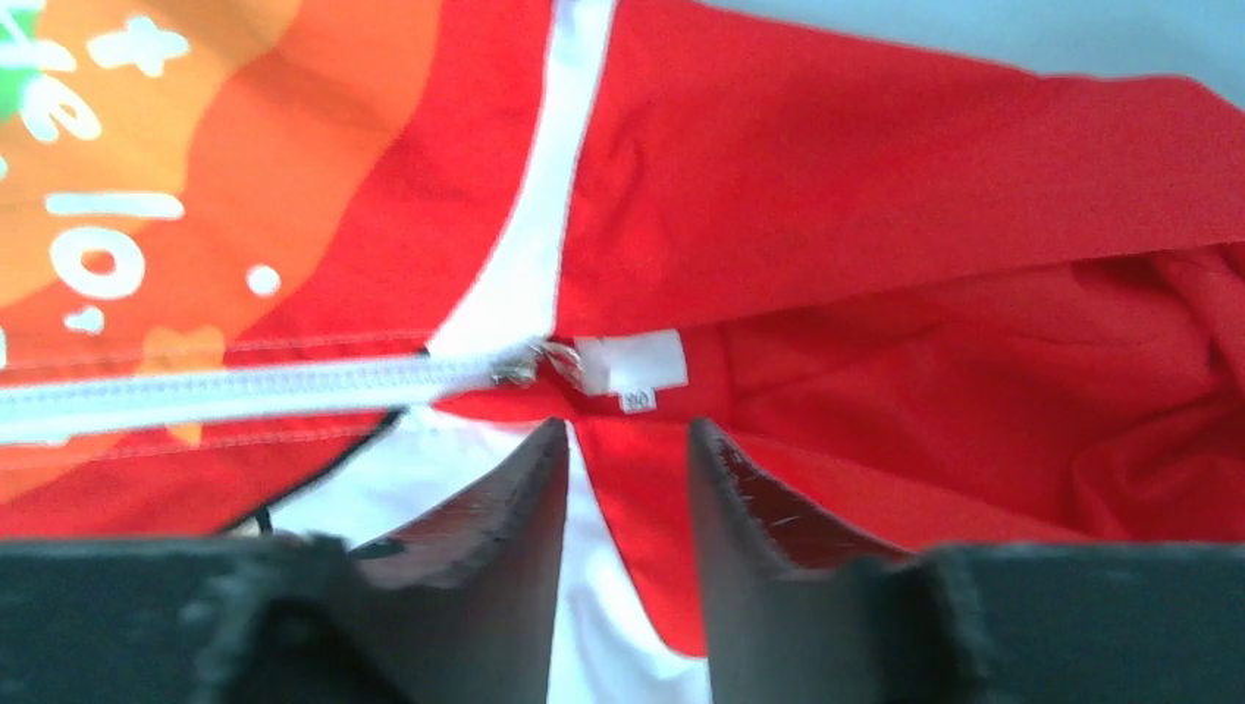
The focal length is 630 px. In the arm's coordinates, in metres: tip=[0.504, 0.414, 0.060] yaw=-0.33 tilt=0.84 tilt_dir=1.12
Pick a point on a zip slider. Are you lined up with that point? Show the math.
Zip slider: at (521, 364)
Where the gripper would land, going straight down: (613, 413)
Error right in the image: about -0.024 m
Error up in the image: about 0.013 m
Image right, in the arm's axes = (cos(yaw), sin(yaw)) = (cos(-0.33), sin(-0.33)) = (0.946, -0.324)
Image up, in the arm's axes = (-sin(yaw), cos(yaw)) = (0.324, 0.946)
Move = error right * image right + error up * image up = -0.024 * (0.946, -0.324) + 0.013 * (0.324, 0.946) = (-0.018, 0.020) m
Goal = tip + move = (0.504, 0.414) + (-0.018, 0.020) = (0.486, 0.434) m
Distance to move = sqrt((-0.018)^2 + 0.020^2) = 0.027 m
Lined up (within 0.02 m)? 0.027 >= 0.02, so no
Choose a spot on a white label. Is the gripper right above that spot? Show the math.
White label: at (632, 363)
Where the gripper would land, going straight down: (613, 413)
Error right in the image: about 0.006 m
Error up in the image: about 0.014 m
Image right, in the arm's axes = (cos(yaw), sin(yaw)) = (cos(-0.33), sin(-0.33)) = (0.946, -0.324)
Image up, in the arm's axes = (-sin(yaw), cos(yaw)) = (0.324, 0.946)
Move = error right * image right + error up * image up = 0.006 * (0.946, -0.324) + 0.014 * (0.324, 0.946) = (0.010, 0.011) m
Goal = tip + move = (0.504, 0.414) + (0.010, 0.011) = (0.514, 0.425) m
Distance to move = sqrt(0.010^2 + 0.011^2) = 0.015 m
Lined up (within 0.02 m)? 0.015 < 0.02, so yes
